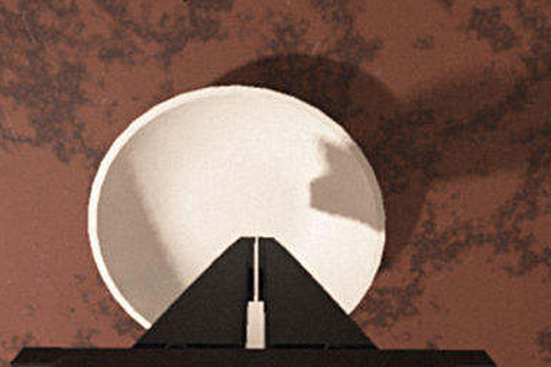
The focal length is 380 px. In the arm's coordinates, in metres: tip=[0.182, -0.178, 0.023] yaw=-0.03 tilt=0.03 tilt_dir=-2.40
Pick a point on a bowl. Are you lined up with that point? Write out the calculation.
Bowl: at (229, 191)
Where the gripper would land: (258, 215)
Offset right in the picture ≈ -0.014 m
Offset up in the picture ≈ 0.013 m
Picture right, in the arm's axes = (cos(yaw), sin(yaw)) = (cos(-0.03), sin(-0.03)) = (1.000, -0.030)
Picture up, in the arm's axes = (-sin(yaw), cos(yaw)) = (0.030, 1.000)
Move = offset right * picture right + offset up * picture up = -0.014 * (1.000, -0.030) + 0.013 * (0.030, 1.000) = (-0.014, 0.013) m
Goal = tip + move = (0.182, -0.178) + (-0.014, 0.013) = (0.168, -0.165) m
Length of the move = sqrt((-0.014)^2 + 0.013^2) = 0.019 m
Lined up (within 0.02 m)? 0.019 < 0.02, so yes
